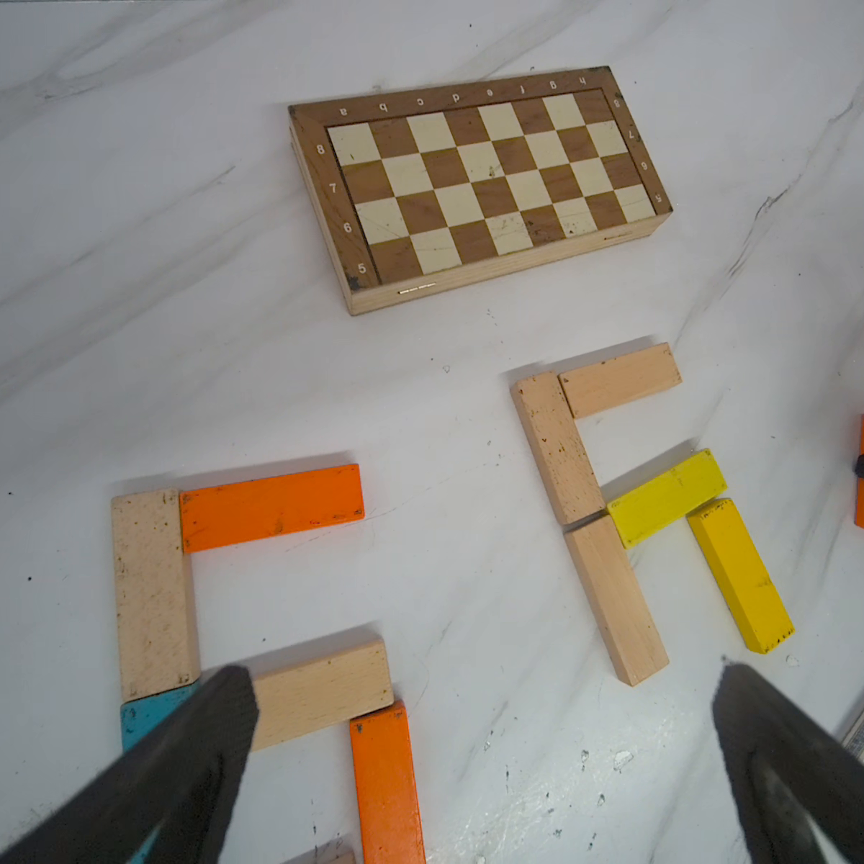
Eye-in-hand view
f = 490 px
### How close are the fingertips to the orange block at (232, 514), distance-wise, in cm?
20.4 cm.

### How far is it from the fingertips to the yellow block at (717, 523), in cm?
27.4 cm.

